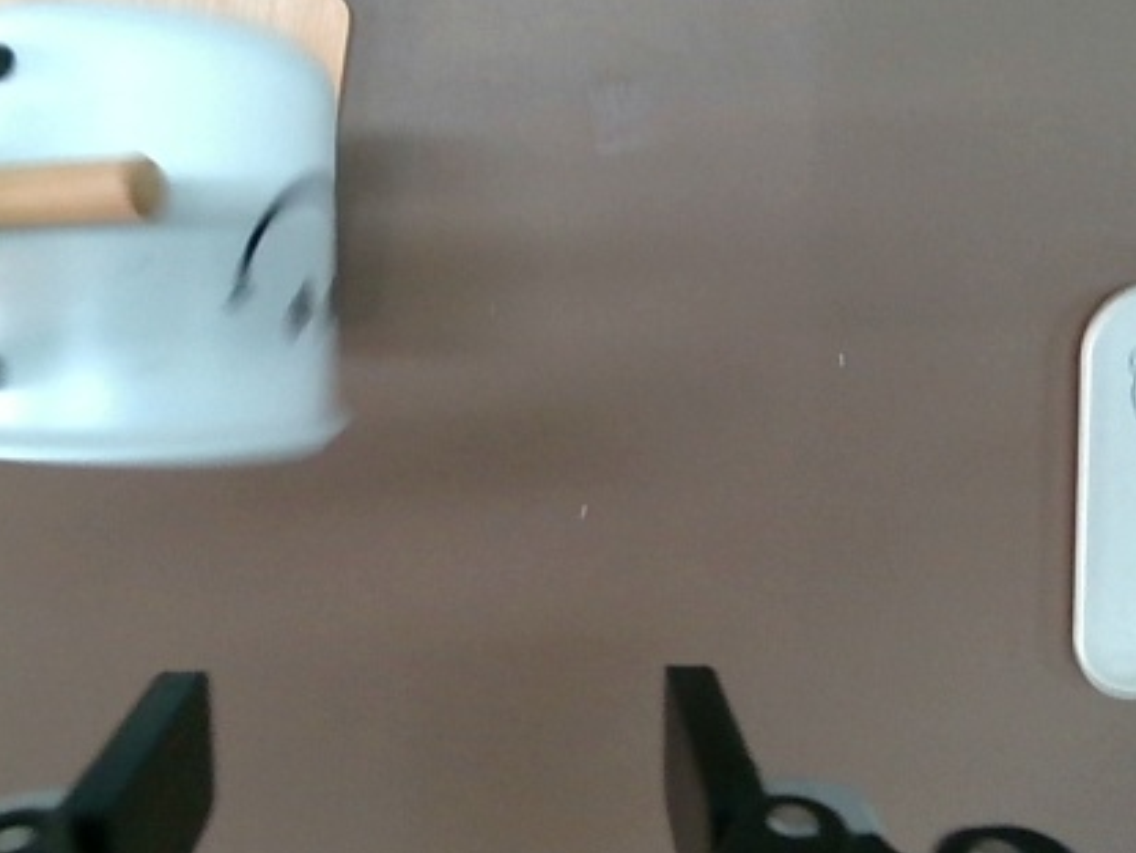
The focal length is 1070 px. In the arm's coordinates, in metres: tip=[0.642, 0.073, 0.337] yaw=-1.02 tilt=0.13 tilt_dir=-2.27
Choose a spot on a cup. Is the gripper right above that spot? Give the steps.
Cup: at (166, 341)
Where the gripper would land: (454, 295)
Gap right in the image ≈ -0.052 m
Gap up in the image ≈ 0.049 m (as if seen from straight overhead; perspective puts the point's pixel below the landing spot)
Image right, in the arm's axes = (cos(yaw), sin(yaw)) = (cos(-1.02), sin(-1.02)) = (0.523, -0.852)
Image up, in the arm's axes = (-sin(yaw), cos(yaw)) = (0.852, 0.523)
Move = gap right × image right + gap up × image up = -0.052 × (0.523, -0.852) + 0.049 × (0.852, 0.523) = (0.015, 0.070) m
New position = tip + move = (0.642, 0.073) + (0.015, 0.070) = (0.657, 0.143) m
Distance to move = √(0.015² + 0.070²) = 0.072 m
Lined up (within 0.02 m)? 0.072 ≥ 0.02, so no
